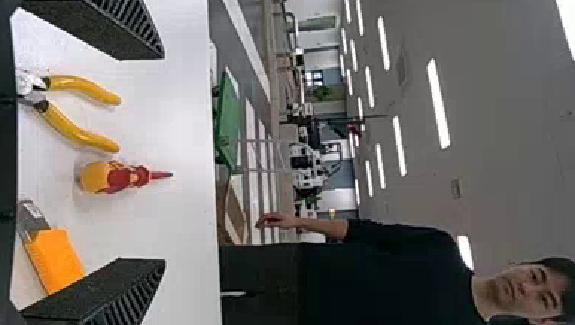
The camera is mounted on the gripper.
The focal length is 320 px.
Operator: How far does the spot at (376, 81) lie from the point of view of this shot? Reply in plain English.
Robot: The spot at (376, 81) sits about 7.46 m away.
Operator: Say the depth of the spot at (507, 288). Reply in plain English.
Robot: Its depth is about 0.94 m.
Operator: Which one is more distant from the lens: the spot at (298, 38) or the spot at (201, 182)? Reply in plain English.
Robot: The spot at (298, 38) sits farther back.
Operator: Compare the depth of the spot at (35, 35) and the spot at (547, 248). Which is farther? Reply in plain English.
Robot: The spot at (547, 248), by depth.
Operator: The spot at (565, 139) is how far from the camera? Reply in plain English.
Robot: 2.26 m from the camera.
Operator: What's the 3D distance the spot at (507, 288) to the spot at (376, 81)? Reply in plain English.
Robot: Somewhere around 7.04 m.
